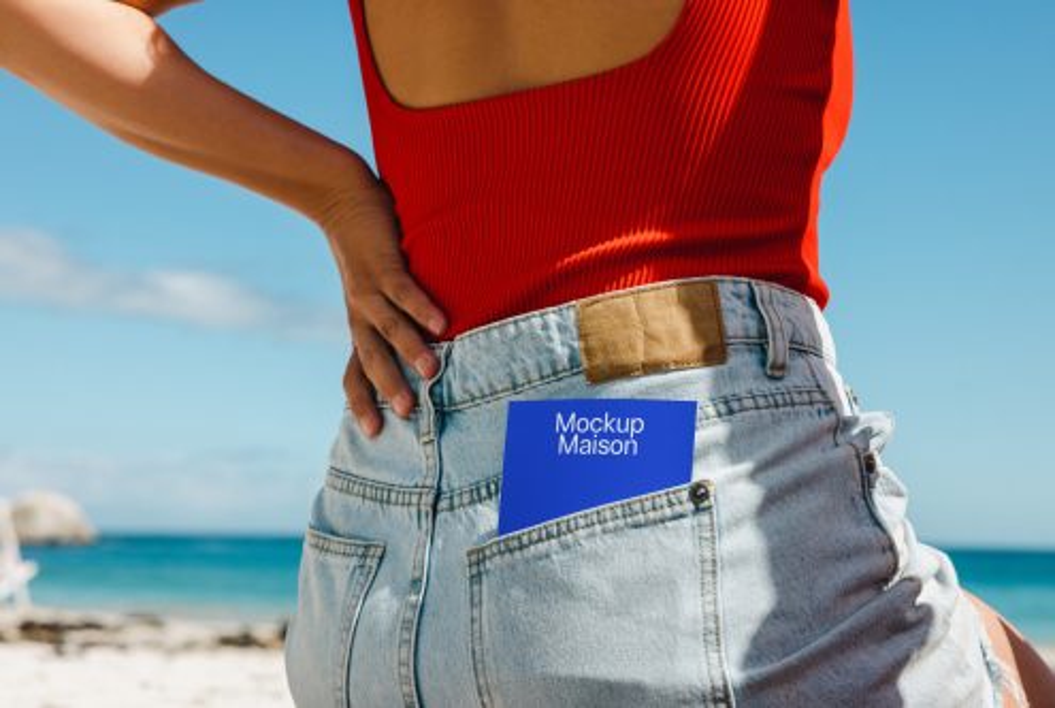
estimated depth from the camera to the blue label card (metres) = 1.22
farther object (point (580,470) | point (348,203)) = point (348,203)
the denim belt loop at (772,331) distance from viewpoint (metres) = 1.25
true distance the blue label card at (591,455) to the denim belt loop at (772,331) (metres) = 0.14
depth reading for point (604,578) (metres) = 1.20
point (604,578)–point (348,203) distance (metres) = 0.41
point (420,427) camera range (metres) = 1.31
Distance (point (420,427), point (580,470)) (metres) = 0.13
